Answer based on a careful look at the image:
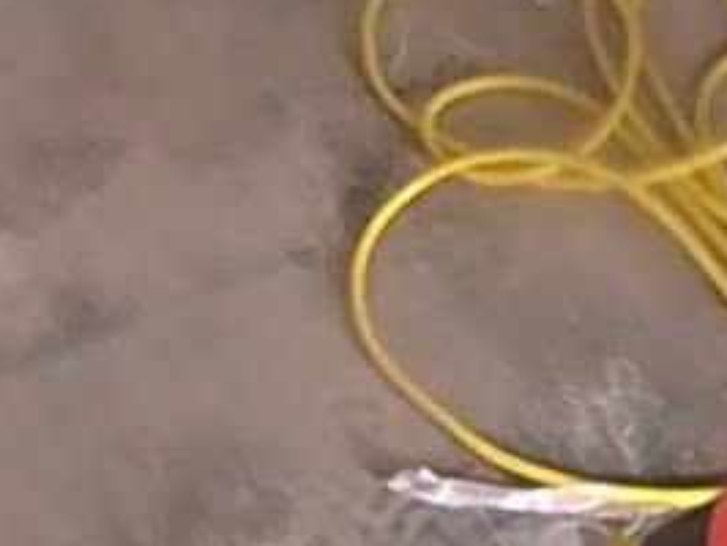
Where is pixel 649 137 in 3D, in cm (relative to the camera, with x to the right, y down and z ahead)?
(17.7, -8.4, 101.4)

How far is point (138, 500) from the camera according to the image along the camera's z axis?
885 millimetres

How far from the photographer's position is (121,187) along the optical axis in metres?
1.015

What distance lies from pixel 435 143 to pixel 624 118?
11.9 cm

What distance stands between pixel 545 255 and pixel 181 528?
27.3 centimetres

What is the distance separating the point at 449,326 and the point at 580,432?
0.104 m

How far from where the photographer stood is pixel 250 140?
1.034 m

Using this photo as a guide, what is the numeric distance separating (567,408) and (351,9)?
0.325 m

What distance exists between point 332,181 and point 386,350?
0.413ft

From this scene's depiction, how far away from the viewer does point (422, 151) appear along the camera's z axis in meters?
1.028

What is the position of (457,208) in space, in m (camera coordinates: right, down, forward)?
(0.058, -0.039, 1.007)

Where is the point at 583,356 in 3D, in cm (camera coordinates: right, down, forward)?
(12.5, 4.7, 94.0)

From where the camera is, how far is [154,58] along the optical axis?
107.0cm

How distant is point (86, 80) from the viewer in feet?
3.480

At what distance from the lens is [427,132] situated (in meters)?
1.029

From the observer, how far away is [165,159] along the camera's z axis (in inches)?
40.33

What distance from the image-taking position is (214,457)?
2.946 ft
